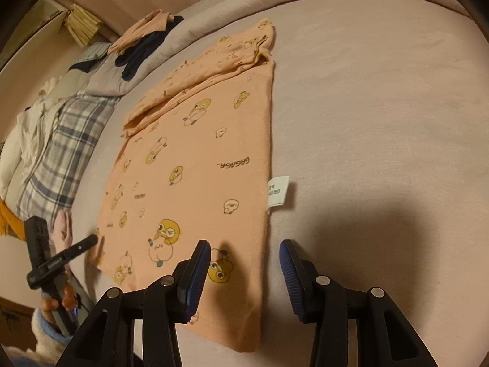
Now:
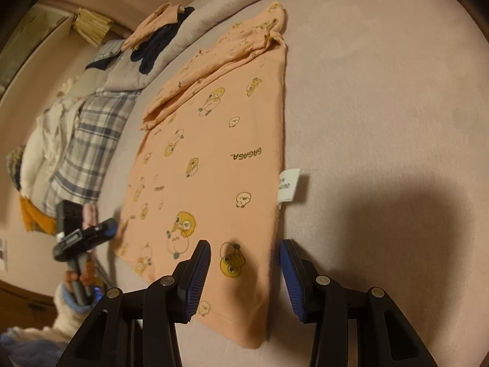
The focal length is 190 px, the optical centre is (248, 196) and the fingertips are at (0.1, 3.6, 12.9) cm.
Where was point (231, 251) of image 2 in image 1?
[219, 256]
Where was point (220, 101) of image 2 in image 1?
[206, 111]
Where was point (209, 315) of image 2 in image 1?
[198, 322]
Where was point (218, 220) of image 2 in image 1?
[205, 226]
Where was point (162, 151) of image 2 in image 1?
[143, 159]
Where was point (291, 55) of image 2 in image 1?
[278, 71]
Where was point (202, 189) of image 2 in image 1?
[187, 197]
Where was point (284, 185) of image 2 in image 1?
[274, 191]
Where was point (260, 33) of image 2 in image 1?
[249, 48]
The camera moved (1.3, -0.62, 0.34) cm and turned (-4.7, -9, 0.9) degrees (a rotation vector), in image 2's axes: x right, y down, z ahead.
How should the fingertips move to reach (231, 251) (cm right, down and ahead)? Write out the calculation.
In image 1: (219, 256)
Lens distortion: small
With the camera's turn undone = (219, 256) rotated by (4.7, 9, -0.9) degrees = (250, 239)
Shift in x = 250 − 231 = 19 px
Pixels from centre = 250 − 248 = 2 px
Depth = (focal length × move right − pixels from centre × move ahead) / shift = (190 × 1.3 − 2 × 0.34) / 19 = (247 − 0.68) / 19 = 246.32 / 19 = 13.0 cm
Right of the camera ≈ -1.2 cm
Down from the camera ≈ 3.9 cm
From the fingertips = (right, down, depth) − fingertips = (-1.2, 3.9, 13.0) − (0.1, 3.6, 12.9) = (-1.3, 0.3, 0.1) cm
If I closed now, would that point be between the fingertips? yes
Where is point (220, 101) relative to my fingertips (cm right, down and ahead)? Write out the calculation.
In image 1: (206, 111)
Lens distortion: too large to triangulate
Estimated depth ≈ 19.6 cm
Right of the camera ≈ -3.1 cm
Down from the camera ≈ -10.7 cm
From the fingertips = (right, down, depth) − fingertips = (-3.1, -10.7, 19.6) − (0.1, 3.6, 12.9) = (-3.2, -14.3, 6.7) cm
If I closed now, would that point be between the fingertips? no
